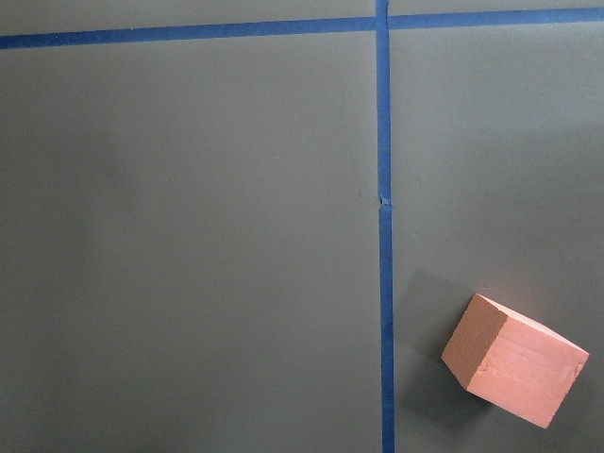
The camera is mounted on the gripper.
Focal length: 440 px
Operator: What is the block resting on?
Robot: A grey surface
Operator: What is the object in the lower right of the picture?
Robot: A pinkish-orange block
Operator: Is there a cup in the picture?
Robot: No, there is no cup in view.
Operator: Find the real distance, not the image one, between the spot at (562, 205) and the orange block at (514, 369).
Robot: approximately 134 mm
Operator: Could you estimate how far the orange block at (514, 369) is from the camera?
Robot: approximately 289 mm
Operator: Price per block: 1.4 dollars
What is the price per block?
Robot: 1.4 dollars
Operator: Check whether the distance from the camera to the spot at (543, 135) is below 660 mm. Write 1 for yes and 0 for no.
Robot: 1
